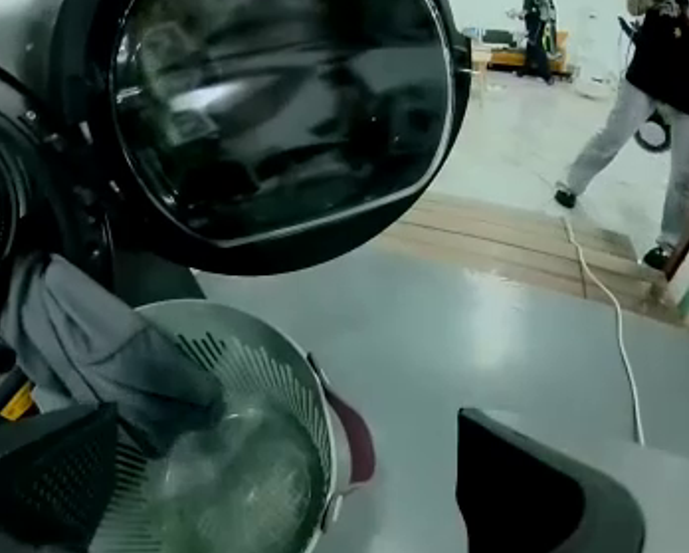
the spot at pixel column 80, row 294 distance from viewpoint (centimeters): 26
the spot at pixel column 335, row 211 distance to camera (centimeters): 33
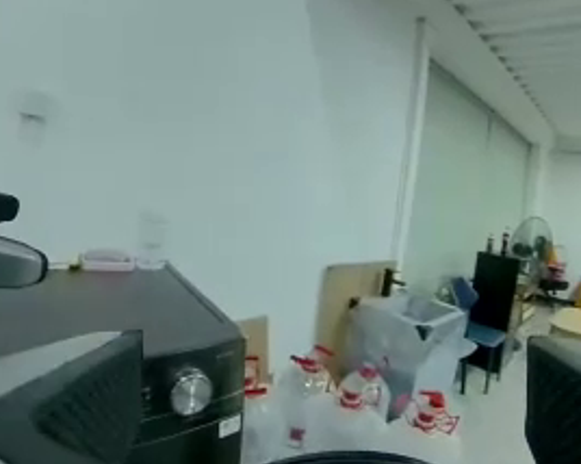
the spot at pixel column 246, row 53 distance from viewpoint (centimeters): 123
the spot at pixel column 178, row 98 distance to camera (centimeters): 113
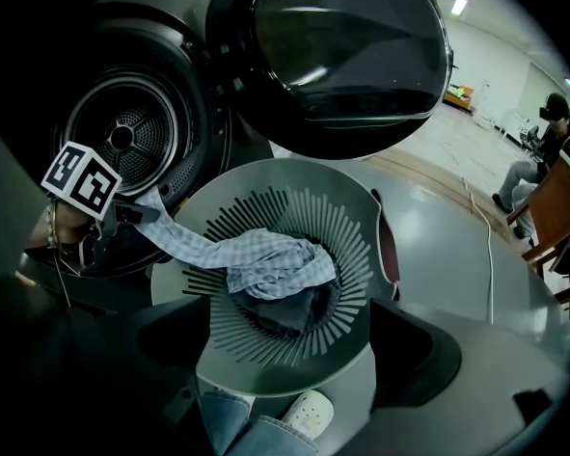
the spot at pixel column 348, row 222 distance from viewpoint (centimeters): 24
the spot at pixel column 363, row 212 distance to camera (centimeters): 19
